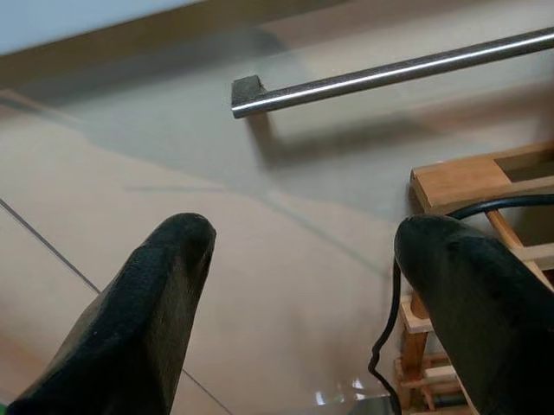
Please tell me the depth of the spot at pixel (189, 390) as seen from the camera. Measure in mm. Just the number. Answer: 549
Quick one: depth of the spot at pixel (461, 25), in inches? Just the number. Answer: 6.6
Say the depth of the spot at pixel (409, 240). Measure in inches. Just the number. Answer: 3.7
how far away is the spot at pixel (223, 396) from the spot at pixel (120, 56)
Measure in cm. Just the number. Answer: 56.3
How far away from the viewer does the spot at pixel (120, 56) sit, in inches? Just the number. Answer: 7.0
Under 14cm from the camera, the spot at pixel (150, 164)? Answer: Nope
